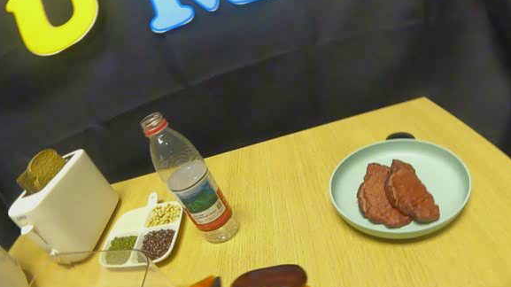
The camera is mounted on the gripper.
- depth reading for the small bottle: 356 mm
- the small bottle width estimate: 60 mm
